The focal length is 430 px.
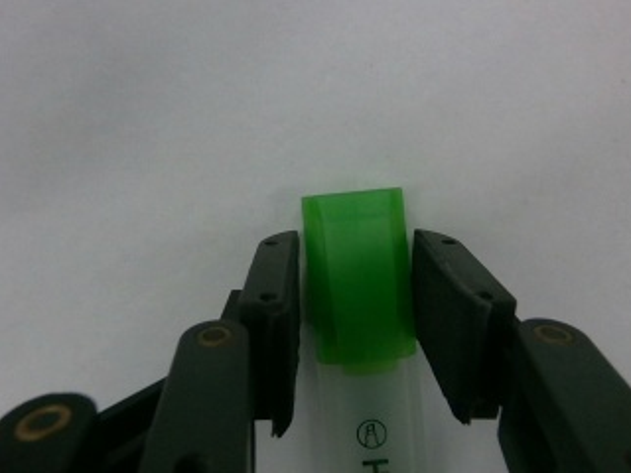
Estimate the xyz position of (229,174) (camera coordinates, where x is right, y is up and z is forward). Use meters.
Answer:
(-0.022, 0.016, 0.111)

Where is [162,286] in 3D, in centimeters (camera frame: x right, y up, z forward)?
(-4.0, -1.3, 11.3)

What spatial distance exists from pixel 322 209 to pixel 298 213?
21 mm

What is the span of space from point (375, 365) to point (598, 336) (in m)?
0.067

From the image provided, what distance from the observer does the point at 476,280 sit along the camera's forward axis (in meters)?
0.075

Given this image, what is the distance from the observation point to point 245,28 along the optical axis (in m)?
0.108

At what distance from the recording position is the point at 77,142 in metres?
0.110

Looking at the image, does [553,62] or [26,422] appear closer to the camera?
[26,422]

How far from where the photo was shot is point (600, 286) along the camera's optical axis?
11.3 centimetres

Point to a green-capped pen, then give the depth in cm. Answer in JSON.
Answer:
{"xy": [357, 286], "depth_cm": 9.1}

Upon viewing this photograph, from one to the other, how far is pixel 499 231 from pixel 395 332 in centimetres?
4.4

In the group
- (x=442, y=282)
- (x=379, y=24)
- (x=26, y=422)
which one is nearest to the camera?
(x=26, y=422)

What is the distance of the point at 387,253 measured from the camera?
9.1cm

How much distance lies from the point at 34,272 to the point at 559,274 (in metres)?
0.139

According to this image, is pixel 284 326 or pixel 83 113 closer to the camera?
pixel 284 326

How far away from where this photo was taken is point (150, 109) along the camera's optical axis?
0.110 meters

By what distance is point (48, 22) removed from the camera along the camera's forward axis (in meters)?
0.108

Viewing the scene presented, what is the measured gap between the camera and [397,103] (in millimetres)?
110
